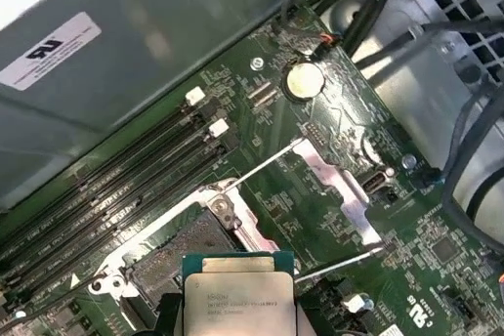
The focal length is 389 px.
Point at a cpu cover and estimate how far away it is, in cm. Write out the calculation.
Location: (340, 187)
Edge pixels: (305, 139), (380, 240)
Size in the image = sqrt((380 - 305)^2 + (240 - 139)^2) = 126 px
Physical size ≈ 6.9 cm
Distance = focal length * physical size / size in the image = 389 * 6.9 / 126 = 21.3 cm
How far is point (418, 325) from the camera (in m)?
0.21
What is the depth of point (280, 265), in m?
0.16
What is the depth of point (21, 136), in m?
0.14
